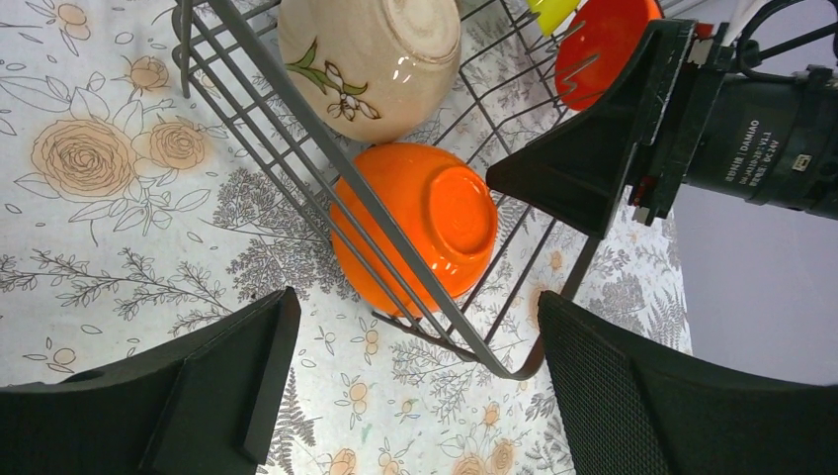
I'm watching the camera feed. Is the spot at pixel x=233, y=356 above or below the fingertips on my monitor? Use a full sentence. The spot at pixel x=233, y=356 appears below the fingertips in the picture.
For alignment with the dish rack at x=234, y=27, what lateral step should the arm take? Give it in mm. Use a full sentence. Compared with the fingertips, the dish rack at x=234, y=27 sits off to the side by 61mm left.
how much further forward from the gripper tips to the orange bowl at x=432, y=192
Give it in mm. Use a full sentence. The forward distance from the fingertips along the gripper's axis to the orange bowl at x=432, y=192 is 91mm.
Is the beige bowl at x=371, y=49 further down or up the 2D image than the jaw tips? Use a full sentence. The beige bowl at x=371, y=49 is further up in the 2D image.
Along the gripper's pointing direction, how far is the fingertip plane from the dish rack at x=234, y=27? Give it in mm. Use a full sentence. Along where the gripper points, the separation between its tips and the dish rack at x=234, y=27 is 65mm.
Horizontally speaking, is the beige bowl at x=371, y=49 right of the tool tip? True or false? false
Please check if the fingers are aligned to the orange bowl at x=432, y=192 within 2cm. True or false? false
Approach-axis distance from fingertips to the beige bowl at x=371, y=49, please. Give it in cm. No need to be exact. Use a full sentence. The beige bowl at x=371, y=49 lies ahead of the gripper tips, along the gripper axis, by 14cm.
